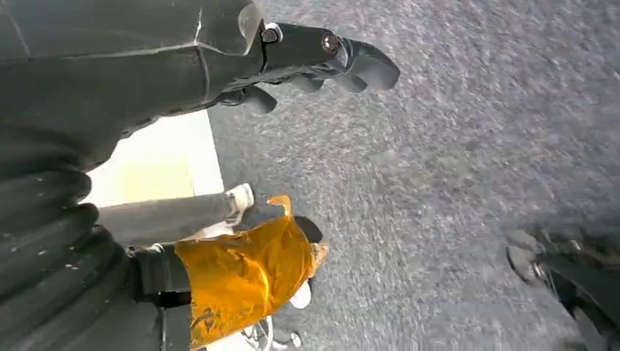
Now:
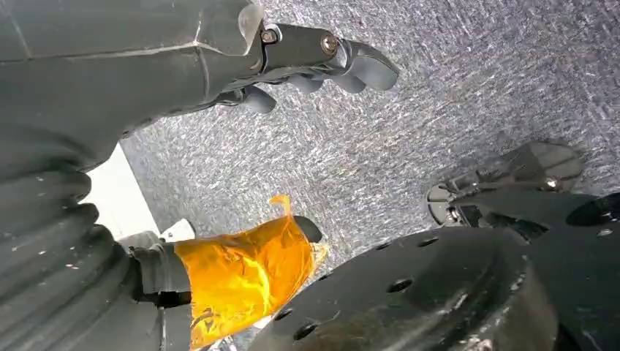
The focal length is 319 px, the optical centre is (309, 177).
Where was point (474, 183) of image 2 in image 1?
[574, 242]
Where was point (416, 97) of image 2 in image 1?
[527, 123]
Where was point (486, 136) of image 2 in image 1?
[610, 191]
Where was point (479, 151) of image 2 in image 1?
[592, 205]
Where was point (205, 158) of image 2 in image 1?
[277, 131]
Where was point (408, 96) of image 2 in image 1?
[516, 120]
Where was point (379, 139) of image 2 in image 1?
[467, 159]
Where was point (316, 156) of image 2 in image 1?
[391, 158]
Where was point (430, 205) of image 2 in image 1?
[509, 247]
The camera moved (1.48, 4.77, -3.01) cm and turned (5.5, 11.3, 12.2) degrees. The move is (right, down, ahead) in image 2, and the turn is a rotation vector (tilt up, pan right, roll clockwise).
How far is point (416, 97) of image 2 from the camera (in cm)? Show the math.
Match in image 1: (527, 123)
Lens distortion: small
With the camera's turn undone = (527, 123) rotated by (-5.5, -11.3, -12.2) degrees = (432, 124)
Disparity in y = 124 − 97 = 27 px
Pixels from centre = 124 − 177 = -53 px
Depth = (focal length × move down − pixels from centre × move ahead) ÷ disparity = (319 × 4.77 − (-53) × (-3.01)) ÷ 27 = (1521.63 − 159.53) ÷ 27 = 1362.1 ÷ 27 = 50.4 cm
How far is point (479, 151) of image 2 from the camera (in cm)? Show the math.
Match in image 1: (592, 205)
Lens distortion: small
With the camera's turn undone = (592, 205) rotated by (-5.5, -11.3, -12.2) degrees = (499, 183)
Disparity in y = 183 − 151 = 32 px
Pixels from centre = 183 − 177 = 6 px
Depth = (focal length × move down − pixels from centre × move ahead) ÷ disparity = (319 × 4.77 − 6 × (-3.01)) ÷ 32 = (1521.63 − (-18.06)) ÷ 32 = 1539.69 ÷ 32 = 48.1 cm
